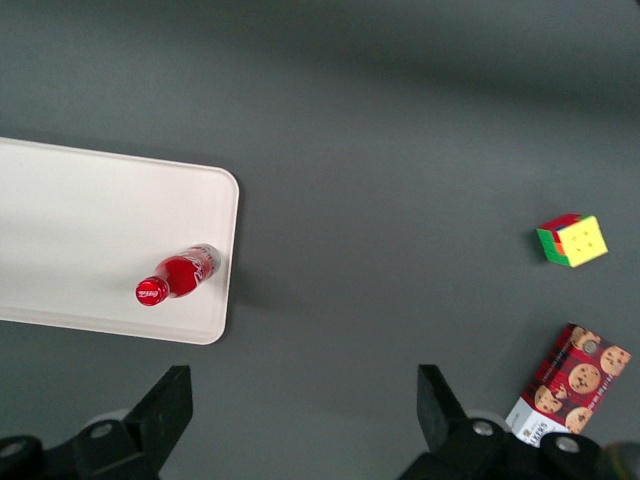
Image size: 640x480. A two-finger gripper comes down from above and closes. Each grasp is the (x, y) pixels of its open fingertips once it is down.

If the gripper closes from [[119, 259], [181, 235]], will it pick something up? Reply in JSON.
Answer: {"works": false, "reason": "misses"}

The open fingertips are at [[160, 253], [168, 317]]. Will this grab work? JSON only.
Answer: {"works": true}

